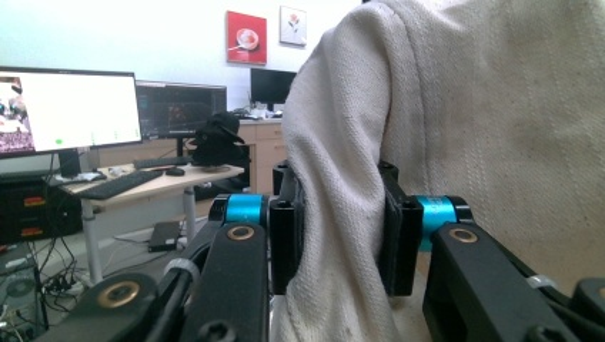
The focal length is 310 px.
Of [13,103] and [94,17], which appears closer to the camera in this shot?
[13,103]

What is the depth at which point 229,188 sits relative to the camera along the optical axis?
9.675 ft

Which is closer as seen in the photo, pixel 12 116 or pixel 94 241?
pixel 12 116

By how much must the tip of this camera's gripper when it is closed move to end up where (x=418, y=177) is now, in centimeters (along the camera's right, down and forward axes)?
(5.3, -0.4, 5.3)

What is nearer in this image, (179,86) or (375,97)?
(375,97)

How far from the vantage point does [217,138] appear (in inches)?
66.27

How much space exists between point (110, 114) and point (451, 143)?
1.72 metres

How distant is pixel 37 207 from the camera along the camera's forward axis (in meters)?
2.19

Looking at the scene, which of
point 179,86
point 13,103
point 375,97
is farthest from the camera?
point 179,86

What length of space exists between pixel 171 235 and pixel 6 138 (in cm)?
121.9

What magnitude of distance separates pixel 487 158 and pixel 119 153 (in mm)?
2527

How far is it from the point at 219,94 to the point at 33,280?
52.43 inches

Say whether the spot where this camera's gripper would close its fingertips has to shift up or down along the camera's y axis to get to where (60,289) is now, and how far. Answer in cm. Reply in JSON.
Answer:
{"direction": "down", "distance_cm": 61.3}

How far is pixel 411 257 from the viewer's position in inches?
3.32

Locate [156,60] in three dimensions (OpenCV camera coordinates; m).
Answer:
(-1.387, -1.047, 2.917)

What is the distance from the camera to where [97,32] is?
2.58 meters

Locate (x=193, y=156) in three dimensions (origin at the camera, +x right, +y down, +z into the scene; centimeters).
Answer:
(-60.4, -8.2, 170.8)

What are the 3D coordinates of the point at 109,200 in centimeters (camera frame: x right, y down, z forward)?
(-77.7, 11.8, 123.5)

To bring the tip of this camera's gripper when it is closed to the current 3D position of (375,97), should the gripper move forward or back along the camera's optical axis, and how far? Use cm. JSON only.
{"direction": "forward", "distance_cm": 3.5}

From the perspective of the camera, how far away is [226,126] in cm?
171.2

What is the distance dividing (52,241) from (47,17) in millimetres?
1698

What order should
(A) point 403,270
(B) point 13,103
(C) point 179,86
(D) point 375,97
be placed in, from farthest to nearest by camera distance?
(C) point 179,86 > (B) point 13,103 > (D) point 375,97 > (A) point 403,270

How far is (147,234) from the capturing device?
2410 mm

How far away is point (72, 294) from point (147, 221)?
0.50 metres

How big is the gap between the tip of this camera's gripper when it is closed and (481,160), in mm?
97

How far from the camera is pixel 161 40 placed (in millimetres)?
2917

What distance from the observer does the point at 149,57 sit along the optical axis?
112.97 inches
